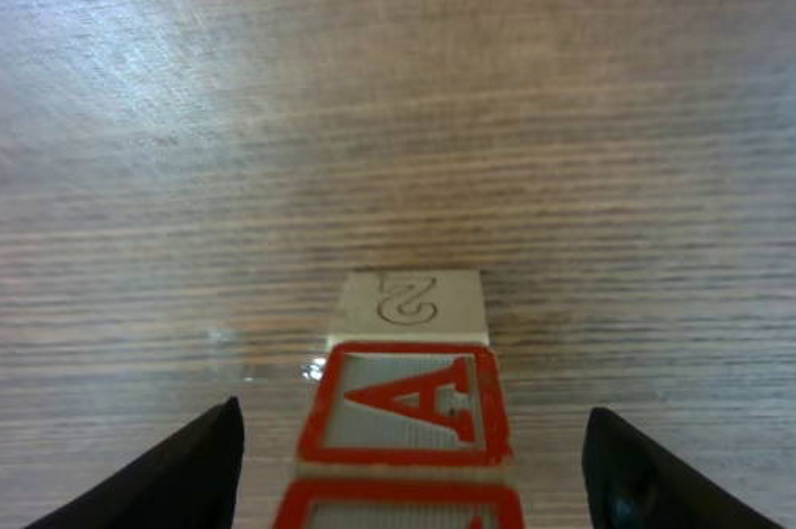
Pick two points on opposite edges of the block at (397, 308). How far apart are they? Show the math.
Real span ≈ 3.0 cm
Edges: (338, 310), (483, 306)
Apparent span = √((483 - 338)² + (310 - 306)²) = 145 px
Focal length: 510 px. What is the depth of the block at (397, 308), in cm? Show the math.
Distance from the camera = focal length × real span / apparent span = 510 × 3.0 / 145 = 10.6 cm
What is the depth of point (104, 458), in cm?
14.7
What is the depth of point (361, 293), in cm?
11.2
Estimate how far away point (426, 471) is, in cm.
7.0
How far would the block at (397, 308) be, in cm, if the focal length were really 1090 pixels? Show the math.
Distance from the camera = focal length × real span / apparent span = 1090 × 3.0 / 145 = 22.6 cm
